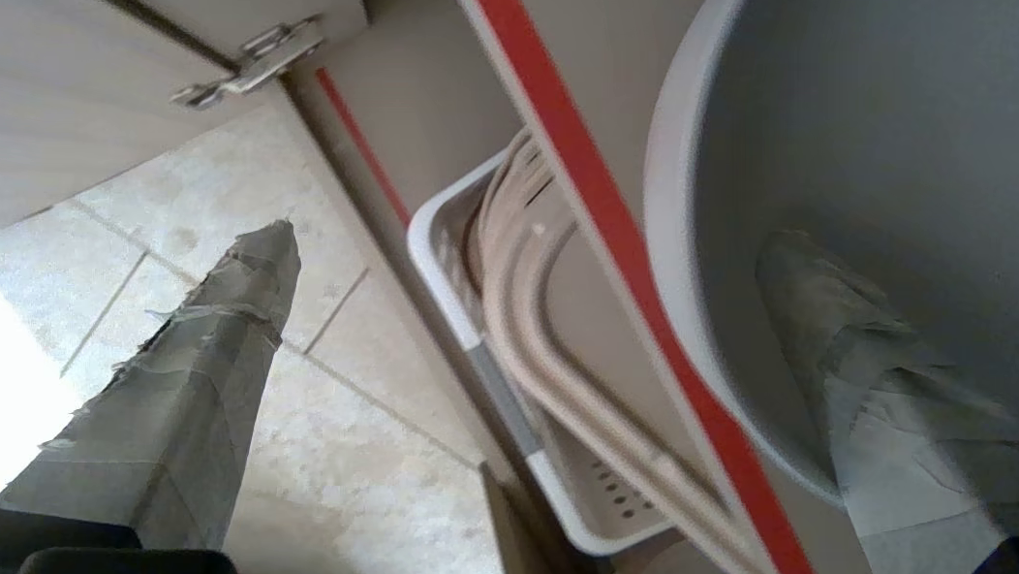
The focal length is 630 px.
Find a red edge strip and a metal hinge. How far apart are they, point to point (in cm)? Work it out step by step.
Red edge strip: at (531, 59), depth ≈ 14.7 cm
Metal hinge: at (294, 40), depth ≈ 43.5 cm
Offset in the image plane ≈ 18.2 cm
Depth offset = 43.5 - 14.7 = 28.8 cm
Straight-line distance = sqrt(offset in the image plane^2 + depth offset^2) = sqrt(18.2^2 + 28.8^2) = 34.1 cm
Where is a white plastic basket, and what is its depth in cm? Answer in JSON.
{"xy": [608, 517], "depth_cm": 42.7}
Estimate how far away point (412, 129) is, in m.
0.550
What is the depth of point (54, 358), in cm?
62.9
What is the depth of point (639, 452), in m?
0.269
